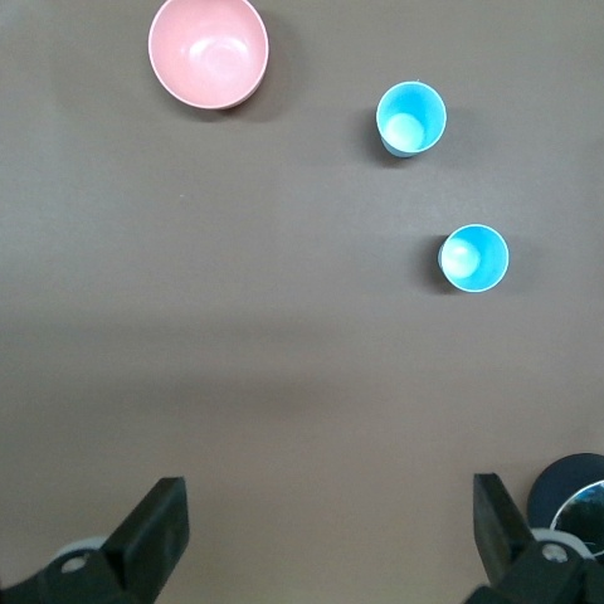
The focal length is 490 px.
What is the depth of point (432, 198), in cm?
62.5
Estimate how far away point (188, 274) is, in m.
0.63
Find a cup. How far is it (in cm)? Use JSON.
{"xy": [409, 116], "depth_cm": 60.7}
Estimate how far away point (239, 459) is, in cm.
65.3
